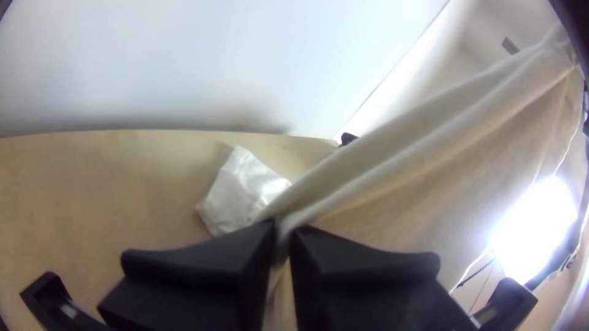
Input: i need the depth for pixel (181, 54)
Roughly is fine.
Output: 30 cm
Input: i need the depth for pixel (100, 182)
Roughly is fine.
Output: 16 cm
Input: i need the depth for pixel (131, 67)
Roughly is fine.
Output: 26 cm
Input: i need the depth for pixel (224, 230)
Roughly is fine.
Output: 21 cm
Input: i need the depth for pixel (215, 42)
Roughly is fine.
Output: 32 cm
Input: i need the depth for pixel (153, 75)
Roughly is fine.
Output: 30 cm
